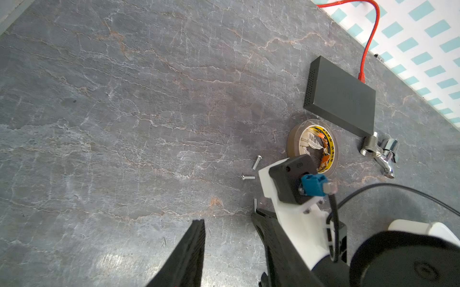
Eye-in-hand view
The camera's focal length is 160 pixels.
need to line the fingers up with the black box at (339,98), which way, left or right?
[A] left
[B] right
[B] right
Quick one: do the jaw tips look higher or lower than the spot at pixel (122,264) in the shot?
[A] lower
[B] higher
[B] higher
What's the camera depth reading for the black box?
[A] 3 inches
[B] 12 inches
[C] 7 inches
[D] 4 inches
[B] 12 inches
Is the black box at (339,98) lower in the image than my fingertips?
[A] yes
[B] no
[B] no
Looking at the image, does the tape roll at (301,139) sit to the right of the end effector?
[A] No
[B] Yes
[B] Yes
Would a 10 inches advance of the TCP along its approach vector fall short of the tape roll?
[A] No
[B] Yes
[A] No
